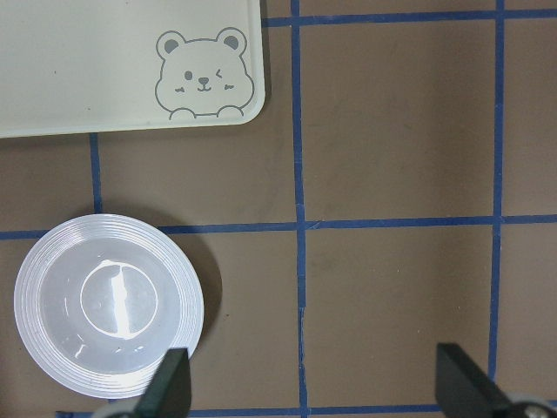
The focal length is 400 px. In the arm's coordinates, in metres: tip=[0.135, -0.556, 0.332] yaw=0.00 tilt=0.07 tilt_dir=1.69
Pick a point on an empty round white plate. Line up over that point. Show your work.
Empty round white plate: pixel (30, 305)
Spot straight below the gripper: (293, 246)
Gap right in the image ~ -0.313 m
Gap up in the image ~ -0.059 m
Image right, in the arm's axes = (cos(yaw), sin(yaw)) = (cos(0.00), sin(0.00)) = (1.000, 0.000)
Image up, in the arm's axes = (-sin(yaw), cos(yaw)) = (0.000, 1.000)
Move = gap right * image right + gap up * image up = -0.313 * (1.000, 0.000) + (-0.059) * (0.000, 1.000) = (-0.313, -0.059) m
Target = tip + move = (0.135, -0.556) + (-0.313, -0.059) = (-0.178, -0.615) m
Length of the move = sqrt((-0.313)**2 + (-0.059)**2) = 0.319 m
Lined up already (within 0.02 m)? 0.319 >= 0.02, so no
